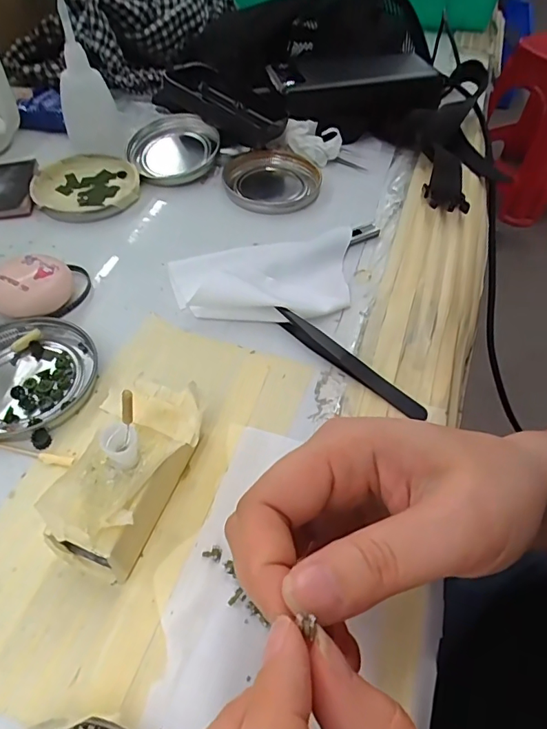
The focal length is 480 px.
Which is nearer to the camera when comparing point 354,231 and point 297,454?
point 297,454

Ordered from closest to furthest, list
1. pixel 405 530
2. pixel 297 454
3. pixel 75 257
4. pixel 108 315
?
pixel 405 530
pixel 297 454
pixel 108 315
pixel 75 257

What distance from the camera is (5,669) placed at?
18.6 centimetres

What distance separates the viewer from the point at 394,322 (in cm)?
30.1

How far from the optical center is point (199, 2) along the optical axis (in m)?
0.50

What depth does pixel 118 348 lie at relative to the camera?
28.4 centimetres

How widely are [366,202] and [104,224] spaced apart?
20.4 cm

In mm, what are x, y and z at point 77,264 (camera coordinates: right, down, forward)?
(-133, -68, 328)

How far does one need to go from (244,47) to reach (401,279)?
0.31 meters

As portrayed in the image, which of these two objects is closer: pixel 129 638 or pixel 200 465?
pixel 129 638

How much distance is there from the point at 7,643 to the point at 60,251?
0.801 ft

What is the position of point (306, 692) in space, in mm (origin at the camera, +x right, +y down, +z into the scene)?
(8, 74, 108)

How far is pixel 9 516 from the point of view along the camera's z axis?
0.22 metres

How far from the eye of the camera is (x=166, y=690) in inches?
7.17

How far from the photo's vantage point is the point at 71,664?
0.612 feet

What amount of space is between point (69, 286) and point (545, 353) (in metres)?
1.77

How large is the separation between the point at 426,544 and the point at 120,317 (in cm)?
22.9

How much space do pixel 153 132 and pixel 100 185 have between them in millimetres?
67

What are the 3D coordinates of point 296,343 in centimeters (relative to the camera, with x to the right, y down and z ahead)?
(1.4, -1.3, 29.2)

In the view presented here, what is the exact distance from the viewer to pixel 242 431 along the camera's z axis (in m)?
0.25

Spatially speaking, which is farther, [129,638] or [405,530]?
[129,638]

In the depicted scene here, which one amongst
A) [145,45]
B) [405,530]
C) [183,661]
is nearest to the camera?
[405,530]

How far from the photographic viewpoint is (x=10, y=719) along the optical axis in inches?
6.91
